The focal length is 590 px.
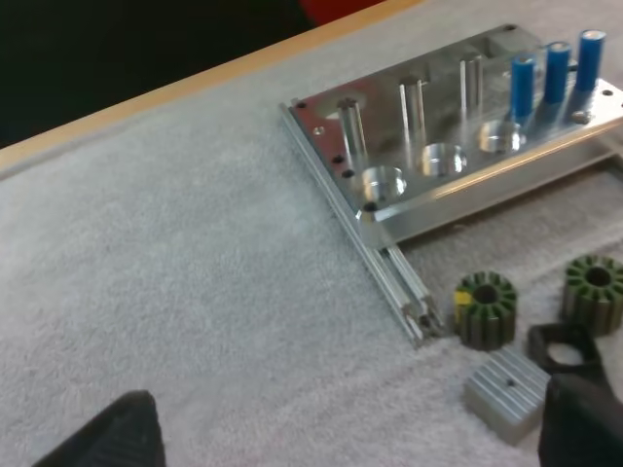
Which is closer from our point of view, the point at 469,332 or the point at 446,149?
the point at 469,332

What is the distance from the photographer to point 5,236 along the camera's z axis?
1.926ft

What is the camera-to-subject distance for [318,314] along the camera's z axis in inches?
17.64

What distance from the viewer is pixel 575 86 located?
49.0cm

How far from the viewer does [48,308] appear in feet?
1.660

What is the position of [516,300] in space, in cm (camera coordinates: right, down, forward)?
(12.3, 3.6, 37.9)

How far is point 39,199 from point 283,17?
619 millimetres

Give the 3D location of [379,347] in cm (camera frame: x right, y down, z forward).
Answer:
(3.9, 7.3, 41.7)

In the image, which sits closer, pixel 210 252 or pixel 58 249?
pixel 210 252

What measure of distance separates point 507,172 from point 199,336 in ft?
0.872

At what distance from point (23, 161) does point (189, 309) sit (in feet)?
1.132

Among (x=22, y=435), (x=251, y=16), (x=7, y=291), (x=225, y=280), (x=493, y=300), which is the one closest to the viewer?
(x=493, y=300)

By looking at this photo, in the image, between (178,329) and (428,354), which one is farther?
(178,329)

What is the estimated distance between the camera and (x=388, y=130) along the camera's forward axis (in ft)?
1.639

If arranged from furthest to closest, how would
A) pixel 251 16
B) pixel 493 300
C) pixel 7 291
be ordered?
pixel 251 16
pixel 7 291
pixel 493 300

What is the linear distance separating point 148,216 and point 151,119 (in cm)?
17.5

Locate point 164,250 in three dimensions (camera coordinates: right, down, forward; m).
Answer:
(-0.141, 0.006, 0.530)

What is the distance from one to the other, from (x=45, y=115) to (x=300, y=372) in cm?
80.5

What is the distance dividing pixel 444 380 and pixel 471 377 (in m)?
0.035

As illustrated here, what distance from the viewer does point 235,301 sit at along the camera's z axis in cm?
47.3

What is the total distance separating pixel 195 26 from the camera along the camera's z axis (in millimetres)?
1019

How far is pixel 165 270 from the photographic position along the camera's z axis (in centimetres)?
51.2

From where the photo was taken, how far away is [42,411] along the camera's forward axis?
0.433 m
